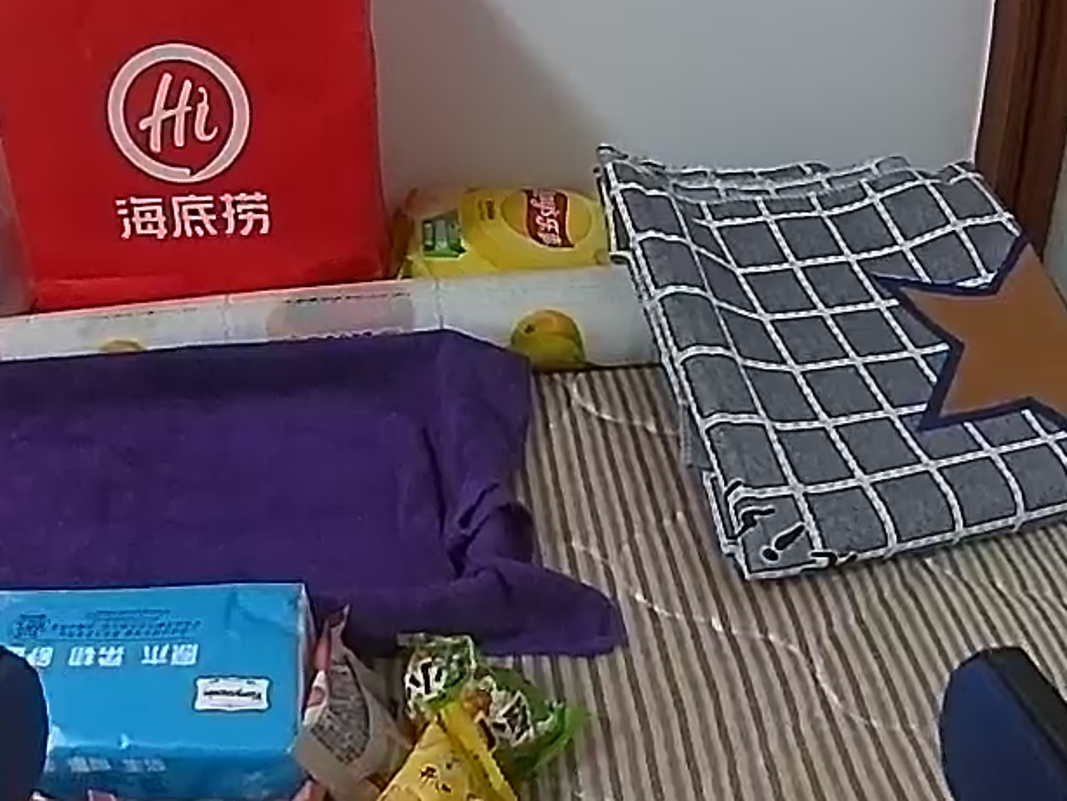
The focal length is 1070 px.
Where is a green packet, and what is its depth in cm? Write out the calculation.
Pixel: (526, 723)
Opposite edges: (402, 656), (561, 750)
Size in pixels = sqrt((561 - 402)^2 + (750 - 656)^2) = 185 px
Real size: about 7.1 cm
Distance from the camera = focal length * real size / size in pixels = 1070 * 7.1 / 185 = 41.1 cm
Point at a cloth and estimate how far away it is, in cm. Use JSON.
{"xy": [352, 464], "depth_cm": 55.6}
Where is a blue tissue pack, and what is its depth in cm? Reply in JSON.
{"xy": [167, 692], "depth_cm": 35.6}
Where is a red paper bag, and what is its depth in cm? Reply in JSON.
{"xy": [178, 47], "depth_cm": 56.4}
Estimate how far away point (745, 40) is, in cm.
72.0
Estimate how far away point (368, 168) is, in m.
0.61
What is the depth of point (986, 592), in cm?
47.4
